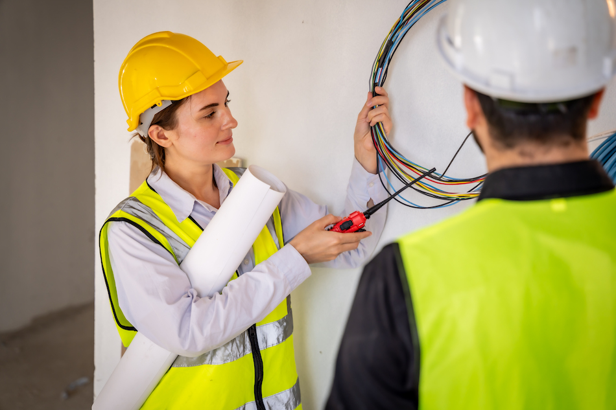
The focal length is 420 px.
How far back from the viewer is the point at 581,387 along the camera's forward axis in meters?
0.57

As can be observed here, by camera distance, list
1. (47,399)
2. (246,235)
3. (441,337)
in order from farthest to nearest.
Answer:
(47,399)
(246,235)
(441,337)

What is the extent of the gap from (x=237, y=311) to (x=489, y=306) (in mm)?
695

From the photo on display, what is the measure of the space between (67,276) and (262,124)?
124 inches

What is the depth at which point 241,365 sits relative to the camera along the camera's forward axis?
3.94ft

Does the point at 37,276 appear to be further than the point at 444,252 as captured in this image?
Yes

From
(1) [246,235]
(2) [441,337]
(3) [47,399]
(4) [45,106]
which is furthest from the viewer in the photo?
(4) [45,106]

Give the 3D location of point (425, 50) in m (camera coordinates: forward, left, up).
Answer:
(1.28, -0.36, 0.47)

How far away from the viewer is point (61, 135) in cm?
376

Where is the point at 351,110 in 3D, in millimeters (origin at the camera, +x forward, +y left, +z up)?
(1474, -150, 329)

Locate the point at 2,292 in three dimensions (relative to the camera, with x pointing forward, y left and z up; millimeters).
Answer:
(3676, 2649, -759)

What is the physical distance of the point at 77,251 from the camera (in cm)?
393

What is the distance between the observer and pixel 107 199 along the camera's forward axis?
231cm

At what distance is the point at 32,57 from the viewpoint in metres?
3.61

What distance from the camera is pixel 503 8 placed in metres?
0.56

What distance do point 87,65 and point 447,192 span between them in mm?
3750

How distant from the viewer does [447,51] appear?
66 cm

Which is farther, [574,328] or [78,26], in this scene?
[78,26]

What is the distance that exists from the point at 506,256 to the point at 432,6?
85 centimetres

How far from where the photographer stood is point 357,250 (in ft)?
4.70

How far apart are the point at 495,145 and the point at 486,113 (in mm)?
48

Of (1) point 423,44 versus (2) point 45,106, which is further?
(2) point 45,106

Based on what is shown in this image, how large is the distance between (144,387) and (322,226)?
2.17ft
